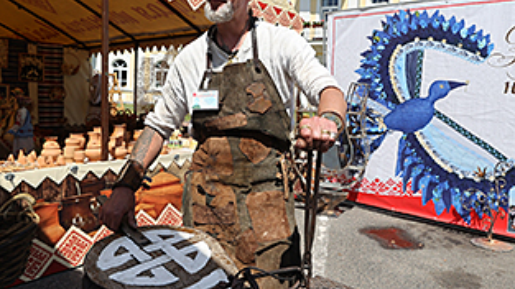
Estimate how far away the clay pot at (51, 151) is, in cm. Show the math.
Edges: (52, 136), (52, 163)
Actual size ≈ 28.2 cm
Size in the image = 163 - 136 = 27 px
Focal length ≈ 380 px
Distance from the camera = focal length * actual size / size in the image = 380 * 28.2 / 27 = 396.9 cm
